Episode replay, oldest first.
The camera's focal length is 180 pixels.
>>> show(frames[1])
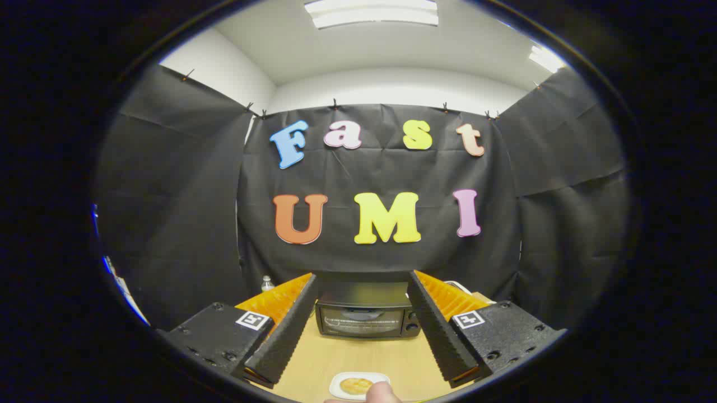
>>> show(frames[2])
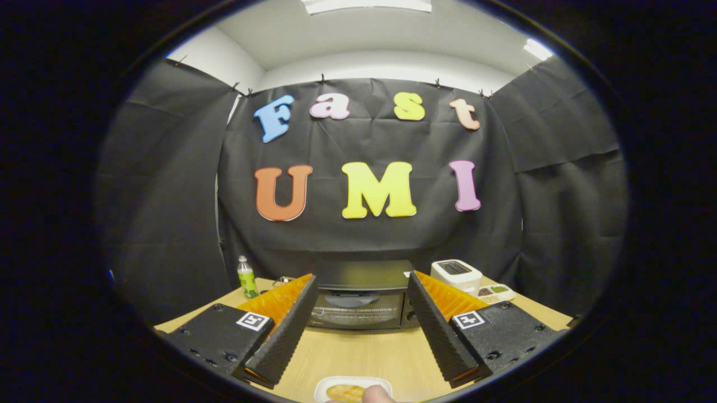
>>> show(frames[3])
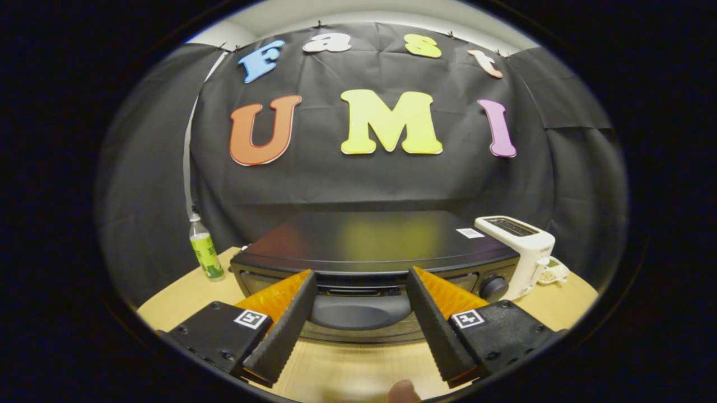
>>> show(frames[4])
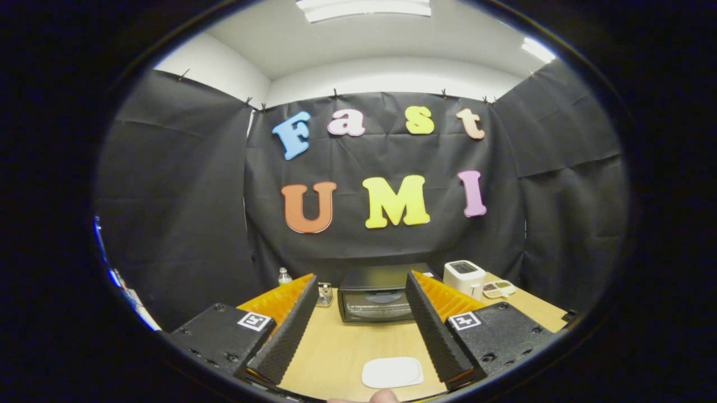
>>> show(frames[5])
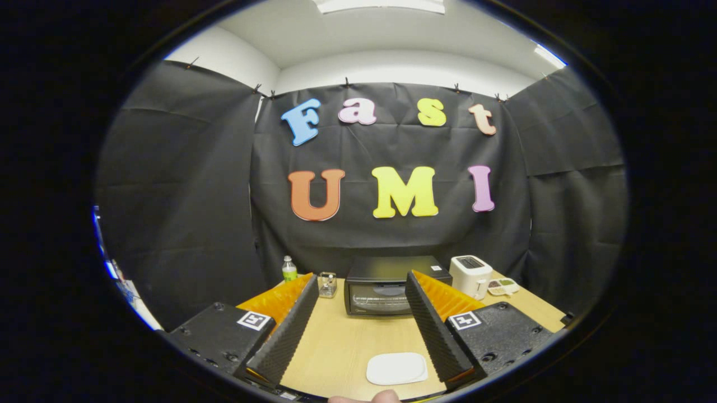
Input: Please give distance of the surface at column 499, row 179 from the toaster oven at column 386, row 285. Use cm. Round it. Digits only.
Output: 100
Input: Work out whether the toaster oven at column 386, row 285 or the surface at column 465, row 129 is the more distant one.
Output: surface at column 465, row 129
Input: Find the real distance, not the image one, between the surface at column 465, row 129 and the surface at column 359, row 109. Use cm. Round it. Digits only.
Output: 69
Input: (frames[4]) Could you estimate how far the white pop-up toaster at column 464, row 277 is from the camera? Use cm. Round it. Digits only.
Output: 52
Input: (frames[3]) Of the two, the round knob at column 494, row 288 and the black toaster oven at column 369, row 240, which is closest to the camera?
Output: round knob
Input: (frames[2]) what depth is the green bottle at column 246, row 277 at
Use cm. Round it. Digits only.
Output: 47
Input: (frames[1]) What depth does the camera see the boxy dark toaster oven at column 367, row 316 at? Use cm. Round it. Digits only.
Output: 43
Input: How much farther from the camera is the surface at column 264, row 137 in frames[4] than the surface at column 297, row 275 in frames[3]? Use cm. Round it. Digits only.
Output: 82
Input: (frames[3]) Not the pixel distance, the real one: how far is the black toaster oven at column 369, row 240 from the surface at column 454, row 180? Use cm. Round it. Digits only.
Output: 47
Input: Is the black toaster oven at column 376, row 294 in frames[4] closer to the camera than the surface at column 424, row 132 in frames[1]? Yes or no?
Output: yes
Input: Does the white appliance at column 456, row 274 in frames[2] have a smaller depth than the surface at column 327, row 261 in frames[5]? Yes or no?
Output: yes
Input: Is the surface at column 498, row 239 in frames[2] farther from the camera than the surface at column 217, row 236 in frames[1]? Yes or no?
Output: yes
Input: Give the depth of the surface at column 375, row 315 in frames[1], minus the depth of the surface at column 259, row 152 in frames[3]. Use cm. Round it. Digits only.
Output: -8
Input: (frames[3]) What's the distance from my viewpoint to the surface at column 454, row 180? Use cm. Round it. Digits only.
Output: 55
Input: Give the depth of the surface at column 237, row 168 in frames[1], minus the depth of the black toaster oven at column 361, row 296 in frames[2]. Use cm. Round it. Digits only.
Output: 49
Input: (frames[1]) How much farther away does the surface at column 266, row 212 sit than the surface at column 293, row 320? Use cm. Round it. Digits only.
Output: 83
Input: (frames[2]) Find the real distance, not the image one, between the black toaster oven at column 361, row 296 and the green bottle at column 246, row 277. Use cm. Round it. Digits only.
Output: 42
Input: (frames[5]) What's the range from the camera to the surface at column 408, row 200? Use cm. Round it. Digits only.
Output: 92
